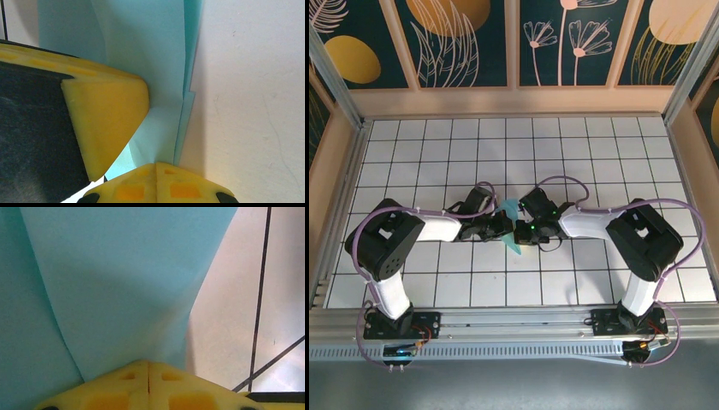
- fingertip distance (the paper at (127, 225)): 4.9 centimetres
